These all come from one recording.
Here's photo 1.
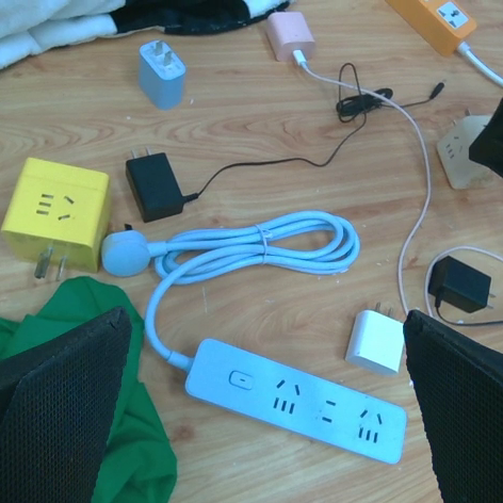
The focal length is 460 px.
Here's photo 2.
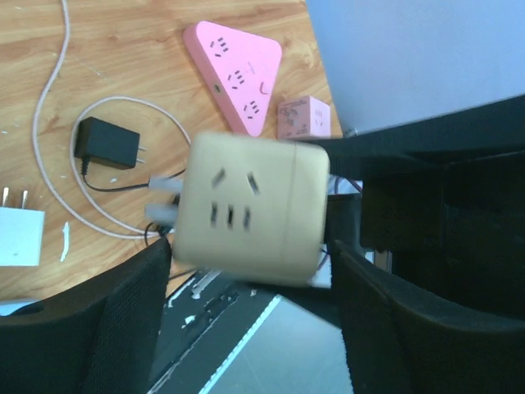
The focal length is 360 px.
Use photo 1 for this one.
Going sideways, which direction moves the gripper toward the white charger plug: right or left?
right
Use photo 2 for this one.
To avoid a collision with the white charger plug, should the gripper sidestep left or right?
right
